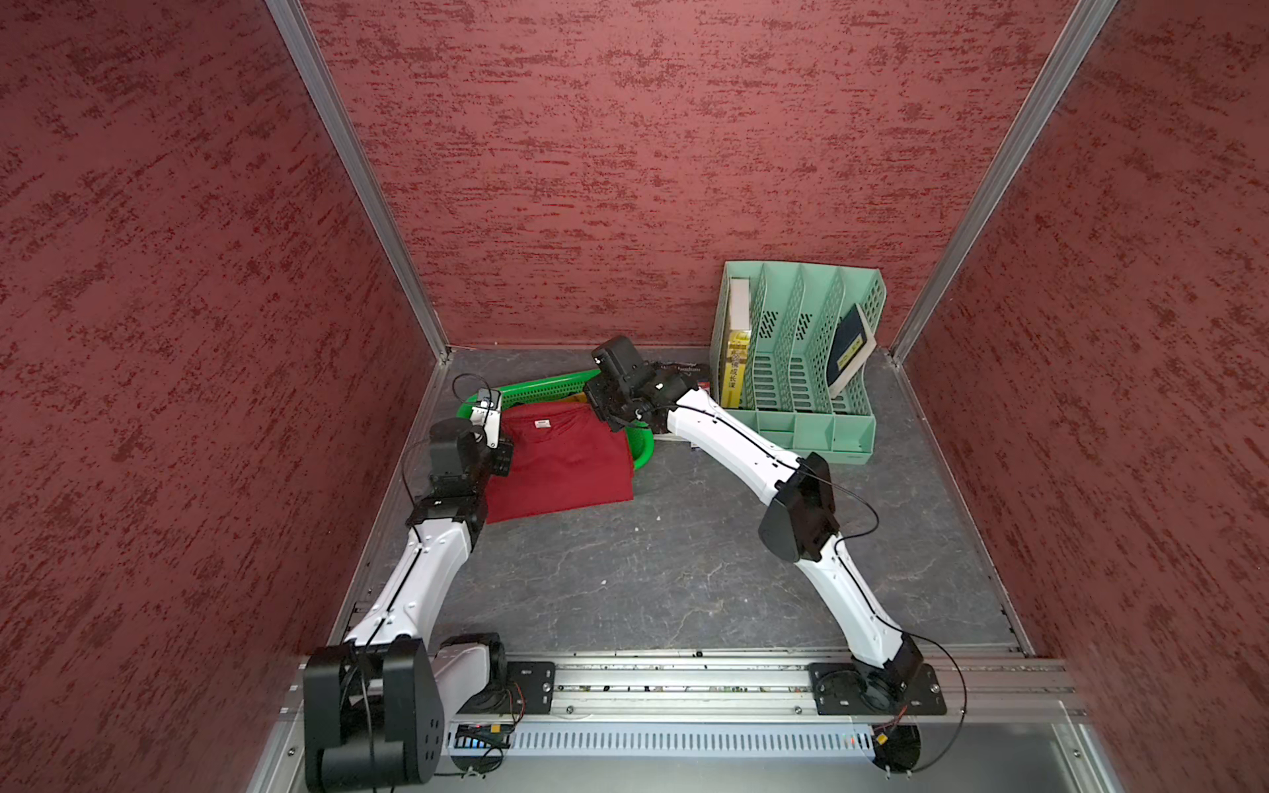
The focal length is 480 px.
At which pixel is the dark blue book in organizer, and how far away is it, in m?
(852, 341), 1.048 m
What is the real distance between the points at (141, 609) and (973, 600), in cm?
119.2
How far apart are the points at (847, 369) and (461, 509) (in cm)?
83.1
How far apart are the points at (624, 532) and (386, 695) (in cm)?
54.9
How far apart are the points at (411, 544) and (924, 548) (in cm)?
88.4
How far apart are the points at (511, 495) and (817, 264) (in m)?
0.797
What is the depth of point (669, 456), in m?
1.033
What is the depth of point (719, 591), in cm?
85.6
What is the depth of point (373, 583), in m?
0.876
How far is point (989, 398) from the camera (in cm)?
94.7
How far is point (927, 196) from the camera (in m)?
0.952
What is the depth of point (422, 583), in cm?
49.4
